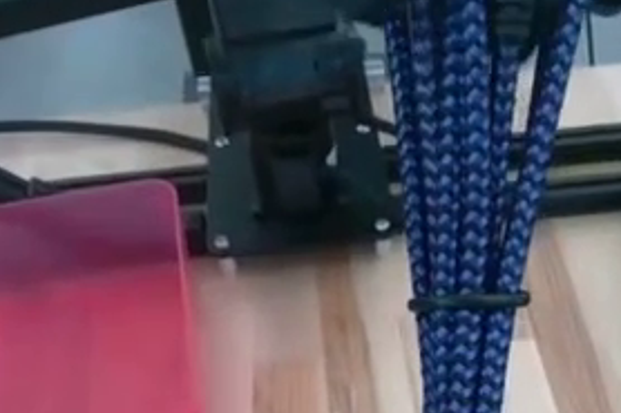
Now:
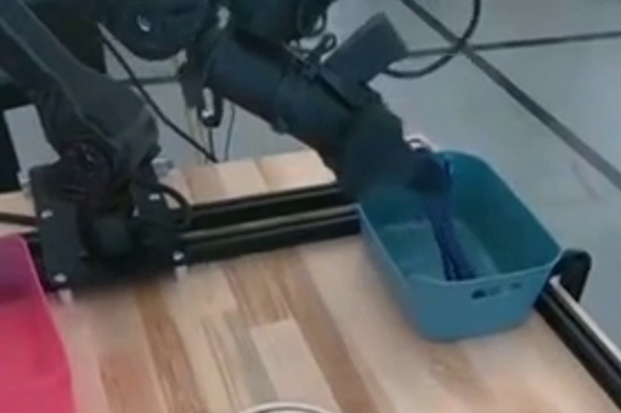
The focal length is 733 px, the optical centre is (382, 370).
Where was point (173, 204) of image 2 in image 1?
[387, 140]
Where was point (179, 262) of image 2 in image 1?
[383, 233]
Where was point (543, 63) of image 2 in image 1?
out of view
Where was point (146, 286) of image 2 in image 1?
[334, 262]
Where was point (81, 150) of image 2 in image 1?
[252, 68]
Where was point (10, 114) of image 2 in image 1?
out of view
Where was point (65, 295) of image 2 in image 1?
[227, 265]
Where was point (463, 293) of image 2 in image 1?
out of view
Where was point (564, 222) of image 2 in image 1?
out of view
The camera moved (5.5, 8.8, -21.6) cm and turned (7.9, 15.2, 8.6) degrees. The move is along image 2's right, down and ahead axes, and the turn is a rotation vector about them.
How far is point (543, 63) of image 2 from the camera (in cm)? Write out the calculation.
In image 1: out of view, so can't triangulate
Depth: about 347.2 cm
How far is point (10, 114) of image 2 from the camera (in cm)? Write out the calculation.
In image 1: out of view, so can't triangulate
Depth: about 96.7 cm
